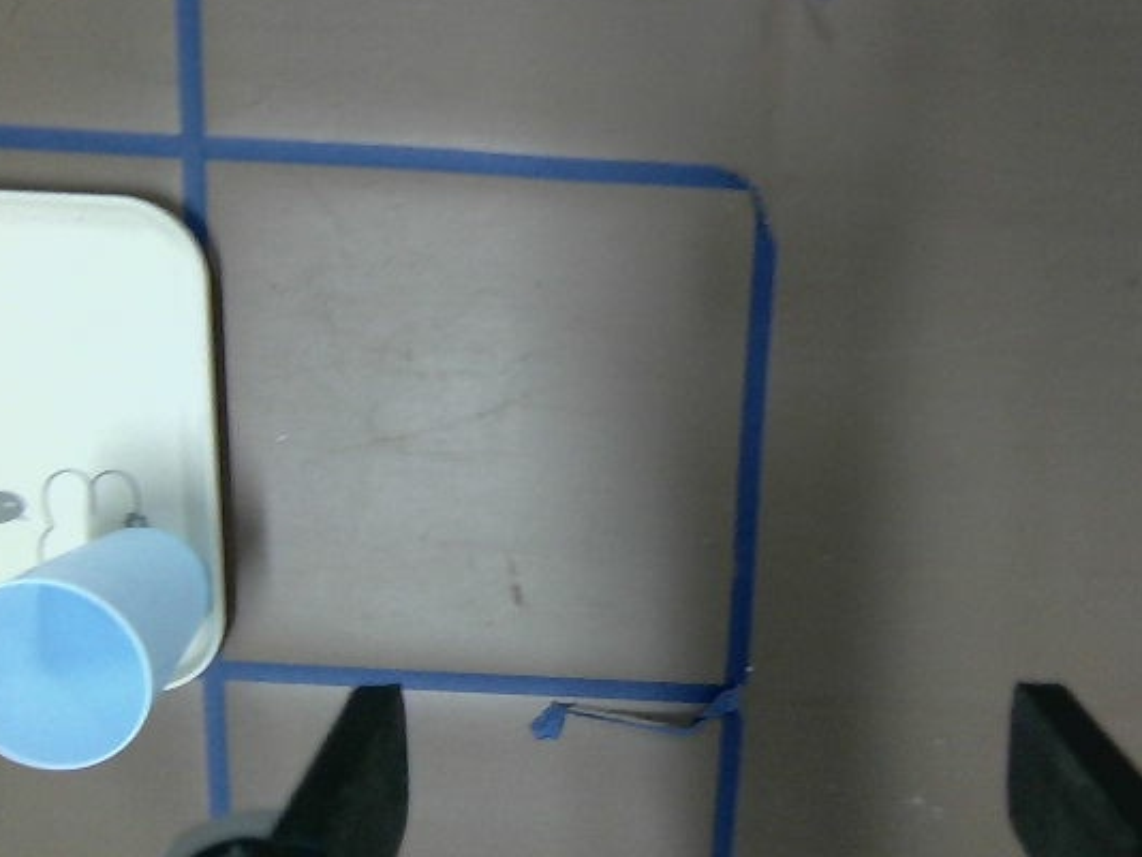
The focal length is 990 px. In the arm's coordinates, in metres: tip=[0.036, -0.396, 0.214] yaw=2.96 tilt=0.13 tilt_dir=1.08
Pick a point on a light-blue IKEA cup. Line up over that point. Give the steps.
Light-blue IKEA cup: at (67, 648)
Spot straight below the gripper: (698, 354)
Offset right in the picture ≈ -0.249 m
Offset up in the picture ≈ -0.108 m
Picture right, in the arm's axes = (cos(yaw), sin(yaw)) = (cos(2.96), sin(2.96)) = (-0.984, 0.181)
Picture up, in the arm's axes = (-sin(yaw), cos(yaw)) = (-0.181, -0.984)
Move = offset right * picture right + offset up * picture up = -0.249 * (-0.984, 0.181) + (-0.108) * (-0.181, -0.984) = (0.265, 0.061) m
Goal = tip + move = (0.036, -0.396) + (0.265, 0.061) = (0.301, -0.335) m
Distance to move = sqrt(0.265^2 + 0.061^2) = 0.272 m
Lined up before the move (within 0.02 m)? 0.272 >= 0.02, so no
